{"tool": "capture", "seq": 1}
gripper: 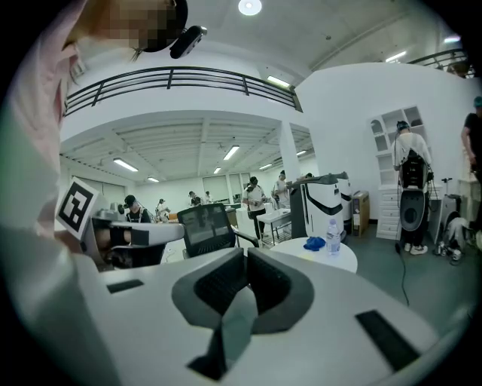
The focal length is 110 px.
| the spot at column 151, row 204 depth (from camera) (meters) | 4.2 |
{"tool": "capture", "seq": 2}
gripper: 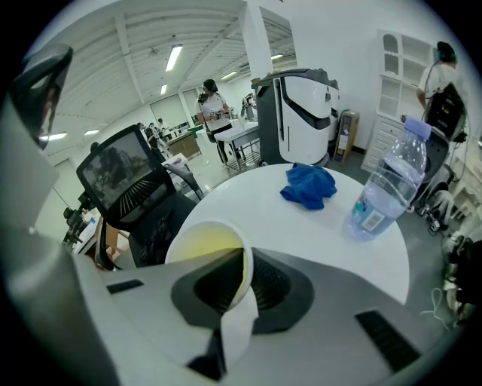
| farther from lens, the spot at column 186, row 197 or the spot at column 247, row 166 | spot at column 247, row 166 |
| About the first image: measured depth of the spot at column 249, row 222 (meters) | 4.0 |
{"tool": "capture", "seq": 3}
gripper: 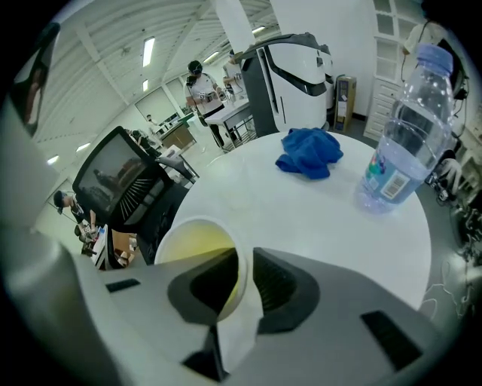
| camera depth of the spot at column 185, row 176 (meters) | 0.4 |
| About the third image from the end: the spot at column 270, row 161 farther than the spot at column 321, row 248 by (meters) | 4.5 |
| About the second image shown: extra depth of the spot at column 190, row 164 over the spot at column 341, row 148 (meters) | 1.7 |
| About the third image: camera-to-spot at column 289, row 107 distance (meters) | 0.7 |
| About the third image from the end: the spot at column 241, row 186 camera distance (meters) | 5.4 |
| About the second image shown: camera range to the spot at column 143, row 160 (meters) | 0.5 |
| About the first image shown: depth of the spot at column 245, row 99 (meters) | 1.7 |
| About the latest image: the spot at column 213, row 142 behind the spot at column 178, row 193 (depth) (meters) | 1.9 |
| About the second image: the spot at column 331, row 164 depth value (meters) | 1.3 |
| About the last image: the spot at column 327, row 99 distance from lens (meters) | 1.0 |
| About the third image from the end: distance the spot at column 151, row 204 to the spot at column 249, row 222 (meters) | 4.5 |
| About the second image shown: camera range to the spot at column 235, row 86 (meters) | 4.1 |
